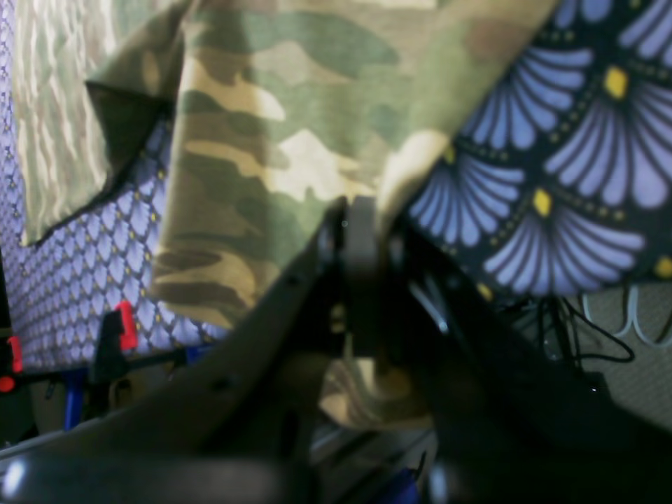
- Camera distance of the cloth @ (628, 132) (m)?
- Close to 0.079 m.
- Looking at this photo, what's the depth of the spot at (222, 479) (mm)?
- Around 41 mm.
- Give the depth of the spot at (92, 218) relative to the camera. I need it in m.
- Estimated at 0.349 m.
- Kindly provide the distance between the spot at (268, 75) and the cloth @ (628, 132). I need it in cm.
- Looks like 12.4 cm.
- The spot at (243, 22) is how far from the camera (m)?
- Close to 0.156 m.
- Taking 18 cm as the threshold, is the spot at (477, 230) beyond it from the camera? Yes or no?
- No
